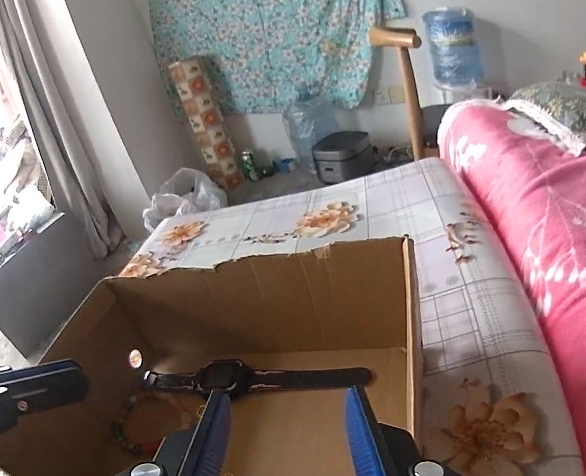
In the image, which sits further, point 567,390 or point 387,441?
point 567,390

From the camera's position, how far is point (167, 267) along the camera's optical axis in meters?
0.592

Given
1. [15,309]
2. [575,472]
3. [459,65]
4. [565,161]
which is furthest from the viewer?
[459,65]

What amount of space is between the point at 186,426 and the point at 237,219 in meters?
0.416

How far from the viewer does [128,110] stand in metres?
1.752

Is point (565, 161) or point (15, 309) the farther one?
point (15, 309)

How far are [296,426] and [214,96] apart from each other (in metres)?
2.040

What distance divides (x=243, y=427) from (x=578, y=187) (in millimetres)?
507

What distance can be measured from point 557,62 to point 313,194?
1855 millimetres

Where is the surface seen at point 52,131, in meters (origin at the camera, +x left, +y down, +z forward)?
(1.204, -0.600, 1.618)

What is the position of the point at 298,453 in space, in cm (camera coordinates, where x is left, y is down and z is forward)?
(-0.5, 16.4, 25.8)

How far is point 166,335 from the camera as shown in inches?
14.99

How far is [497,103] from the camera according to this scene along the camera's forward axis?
0.727 metres

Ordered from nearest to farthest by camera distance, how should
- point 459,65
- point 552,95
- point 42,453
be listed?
point 42,453 < point 552,95 < point 459,65

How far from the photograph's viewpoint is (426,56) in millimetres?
1754

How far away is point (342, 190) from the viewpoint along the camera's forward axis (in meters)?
0.661

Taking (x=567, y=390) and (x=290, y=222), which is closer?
(x=567, y=390)

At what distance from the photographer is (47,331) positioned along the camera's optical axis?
4.723 ft

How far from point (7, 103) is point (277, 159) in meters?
1.870

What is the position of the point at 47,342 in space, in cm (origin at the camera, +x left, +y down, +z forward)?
(111.7, 42.1, 141.4)

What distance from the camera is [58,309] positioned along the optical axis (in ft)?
4.892

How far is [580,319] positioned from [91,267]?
6.097 feet

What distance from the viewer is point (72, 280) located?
1.554 meters
